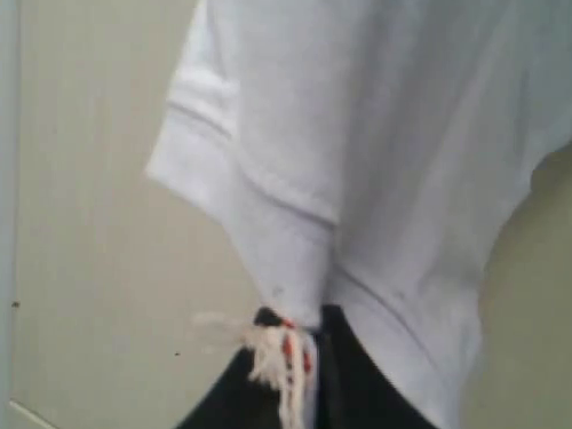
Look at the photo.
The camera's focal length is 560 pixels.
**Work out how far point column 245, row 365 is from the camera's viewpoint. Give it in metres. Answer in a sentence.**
Point column 245, row 365 is at a depth of 0.092 m.

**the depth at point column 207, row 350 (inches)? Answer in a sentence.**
From where the picture was taken, point column 207, row 350 is about 19.0 in away.

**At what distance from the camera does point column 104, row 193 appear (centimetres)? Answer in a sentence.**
From where the picture was taken, point column 104, row 193 is about 49.5 cm away.

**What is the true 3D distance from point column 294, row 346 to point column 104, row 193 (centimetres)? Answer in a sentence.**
Measured in 3D, the distance from point column 294, row 346 to point column 104, row 193 is 42.9 cm.

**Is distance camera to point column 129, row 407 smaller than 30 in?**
Yes.

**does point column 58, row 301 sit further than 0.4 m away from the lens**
Yes.

